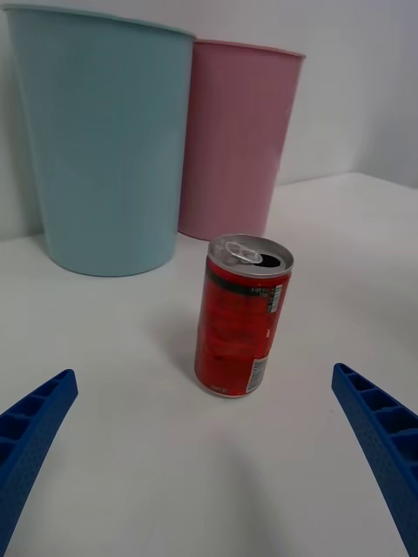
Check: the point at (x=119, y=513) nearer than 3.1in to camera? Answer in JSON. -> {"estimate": false}
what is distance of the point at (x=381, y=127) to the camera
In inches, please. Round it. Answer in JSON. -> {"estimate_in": 34}
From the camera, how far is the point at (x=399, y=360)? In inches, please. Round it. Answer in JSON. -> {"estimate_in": 11}
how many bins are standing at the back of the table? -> two bins
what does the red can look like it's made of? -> it looks like it's made of thin metal, probably aluminum.
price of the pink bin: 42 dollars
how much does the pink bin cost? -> the pink bin costs 42 dollars.
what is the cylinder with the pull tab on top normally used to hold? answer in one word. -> drinks
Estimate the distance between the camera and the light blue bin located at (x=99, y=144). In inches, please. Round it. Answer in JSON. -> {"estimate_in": 11}
